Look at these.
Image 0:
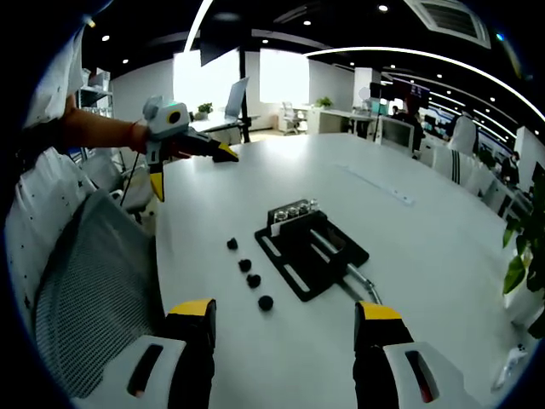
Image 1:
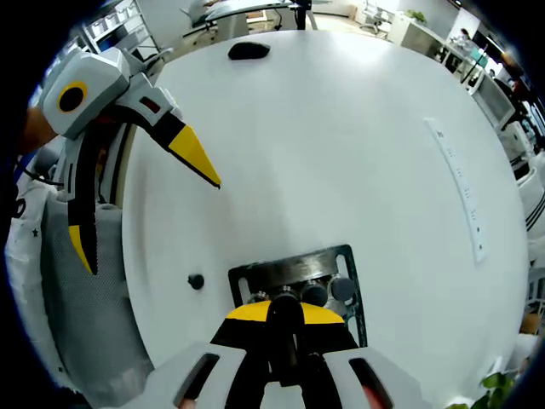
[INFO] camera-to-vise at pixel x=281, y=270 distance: 0.15 metres
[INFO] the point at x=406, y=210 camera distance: 0.20 metres
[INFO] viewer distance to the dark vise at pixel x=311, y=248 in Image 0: 0.27 metres
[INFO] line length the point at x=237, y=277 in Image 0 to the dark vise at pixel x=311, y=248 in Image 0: 0.12 metres
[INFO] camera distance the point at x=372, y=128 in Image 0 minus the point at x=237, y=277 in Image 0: 3.25 metres
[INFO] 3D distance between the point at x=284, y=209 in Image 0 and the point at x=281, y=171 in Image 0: 0.27 metres
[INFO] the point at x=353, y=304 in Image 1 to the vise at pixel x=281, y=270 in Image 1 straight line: 0.10 metres
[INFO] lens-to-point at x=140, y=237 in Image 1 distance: 0.20 metres
